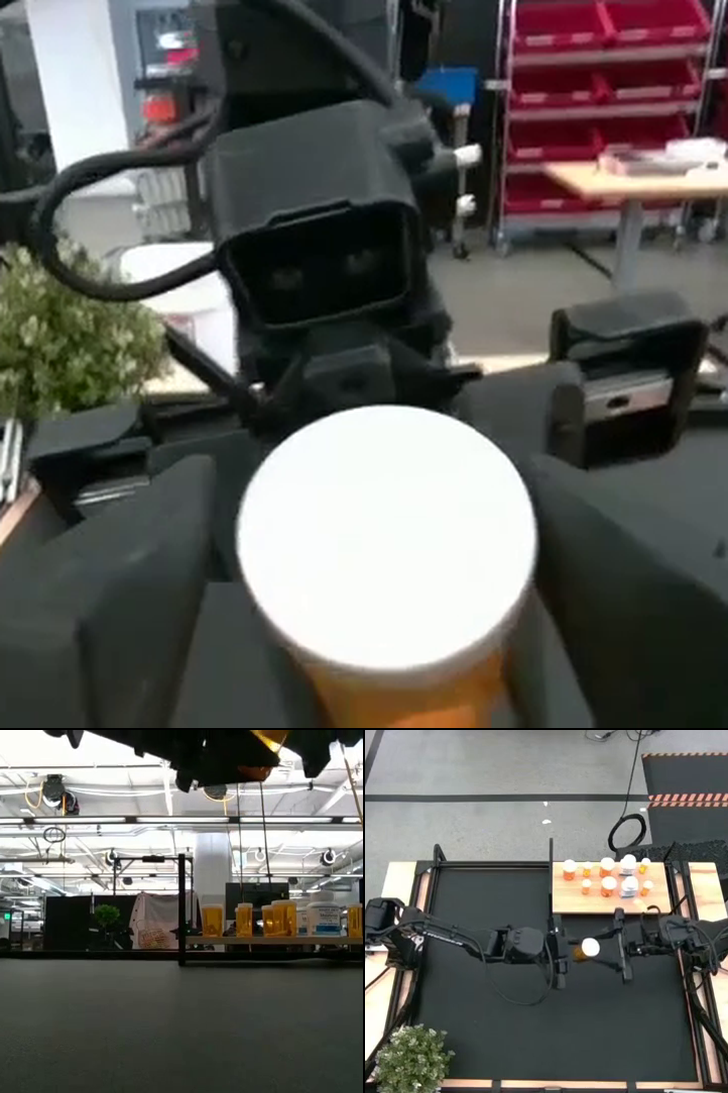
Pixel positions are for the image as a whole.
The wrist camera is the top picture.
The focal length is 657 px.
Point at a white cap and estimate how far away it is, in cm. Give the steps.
Pixel: (389, 534)
Edge pixels: (241, 567), (534, 567)
Span in pixels = 534 - 241 = 293 px
Physical span: about 3.8 cm
Depth = focal length * physical span / span in pixels = 657 * 3.8 / 293 = 8.5 cm
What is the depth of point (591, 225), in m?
4.170
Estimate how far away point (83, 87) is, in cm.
383.3
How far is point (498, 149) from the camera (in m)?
4.057
